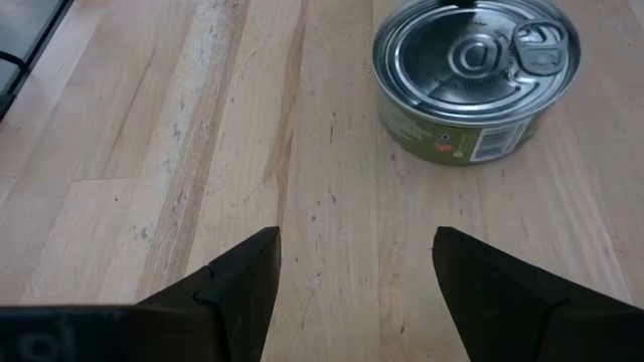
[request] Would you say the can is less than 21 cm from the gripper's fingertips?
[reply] yes
